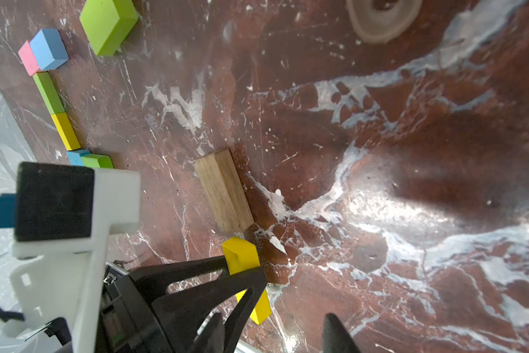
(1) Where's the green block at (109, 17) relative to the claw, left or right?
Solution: left
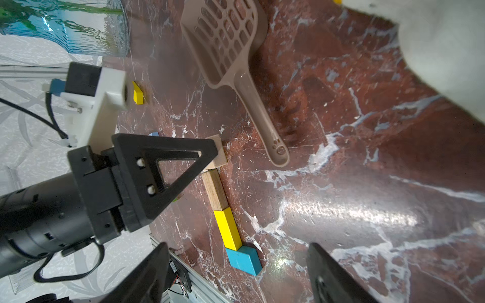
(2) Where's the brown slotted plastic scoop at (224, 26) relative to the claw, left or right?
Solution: left
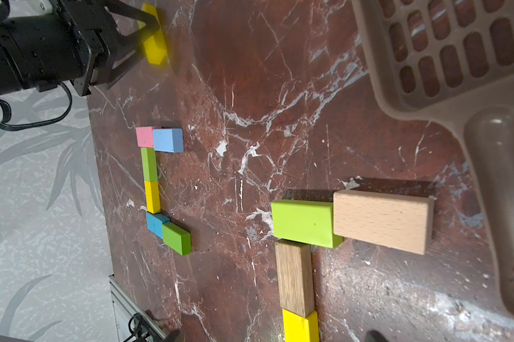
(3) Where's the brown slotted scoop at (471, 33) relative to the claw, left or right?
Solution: right
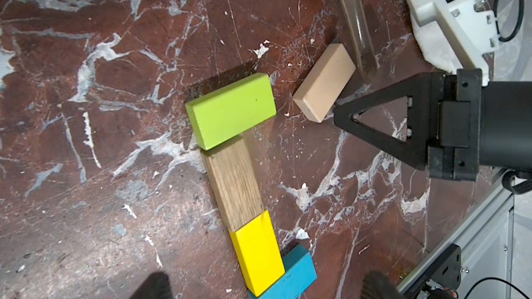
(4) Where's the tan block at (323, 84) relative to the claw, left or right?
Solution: right
